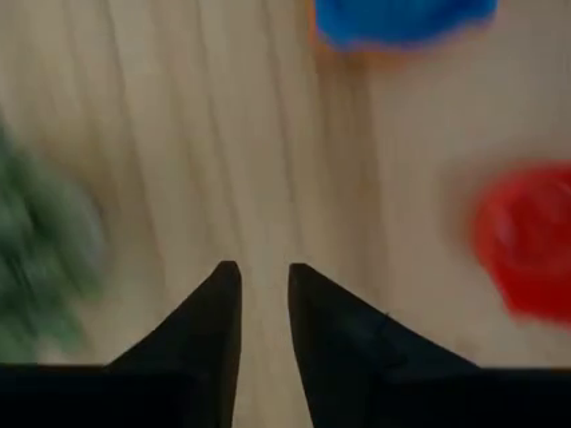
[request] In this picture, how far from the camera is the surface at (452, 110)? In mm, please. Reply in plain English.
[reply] The depth of the surface at (452, 110) is 242 millimeters.
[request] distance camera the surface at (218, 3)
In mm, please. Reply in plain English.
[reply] Measured from the camera, the surface at (218, 3) is 238 millimeters away.
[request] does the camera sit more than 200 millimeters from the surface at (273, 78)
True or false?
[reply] true
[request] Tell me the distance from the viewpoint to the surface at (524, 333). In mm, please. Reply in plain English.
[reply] In camera coordinates, the surface at (524, 333) has a depth of 266 millimeters.
